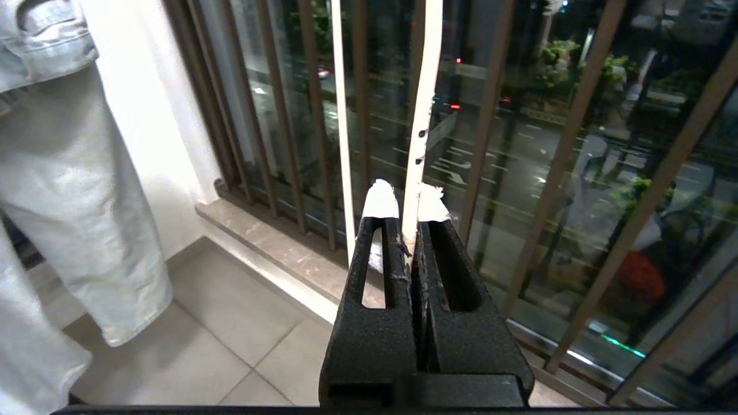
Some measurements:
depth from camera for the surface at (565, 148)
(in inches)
I'd estimate 22.5 inches.
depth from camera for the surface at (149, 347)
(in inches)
I'd estimate 51.9 inches.
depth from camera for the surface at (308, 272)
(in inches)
I'd estimate 45.4 inches.
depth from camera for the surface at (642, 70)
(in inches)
I'd estimate 18.0 inches.
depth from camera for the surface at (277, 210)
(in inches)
I'd estimate 49.7 inches.
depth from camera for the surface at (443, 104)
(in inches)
I'd estimate 26.2 inches.
